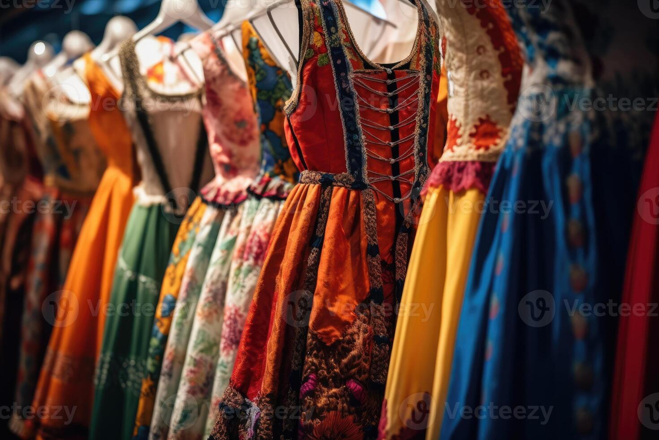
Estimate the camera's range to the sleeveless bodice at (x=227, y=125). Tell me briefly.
The sleeveless bodice at (x=227, y=125) sits 2.21 metres from the camera.

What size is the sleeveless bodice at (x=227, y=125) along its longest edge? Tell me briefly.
Taking its longest dimension, the sleeveless bodice at (x=227, y=125) measures about 0.47 metres.

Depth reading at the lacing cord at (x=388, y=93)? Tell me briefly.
Looking through the camera, the lacing cord at (x=388, y=93) is about 1.84 metres away.

